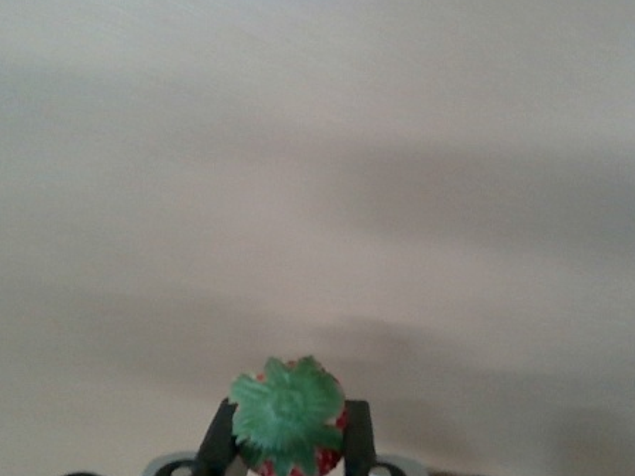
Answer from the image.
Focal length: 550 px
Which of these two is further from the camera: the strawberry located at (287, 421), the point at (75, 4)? It's the point at (75, 4).
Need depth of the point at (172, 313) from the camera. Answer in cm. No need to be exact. Around 21 centimetres.
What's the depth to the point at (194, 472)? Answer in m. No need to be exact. I'd say 0.12 metres.
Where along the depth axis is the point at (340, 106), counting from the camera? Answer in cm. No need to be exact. About 18 centimetres from the camera.
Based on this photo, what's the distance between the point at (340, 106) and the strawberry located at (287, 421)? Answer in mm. It comes to 101 millimetres.
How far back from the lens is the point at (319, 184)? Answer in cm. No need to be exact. Estimated at 19 centimetres.
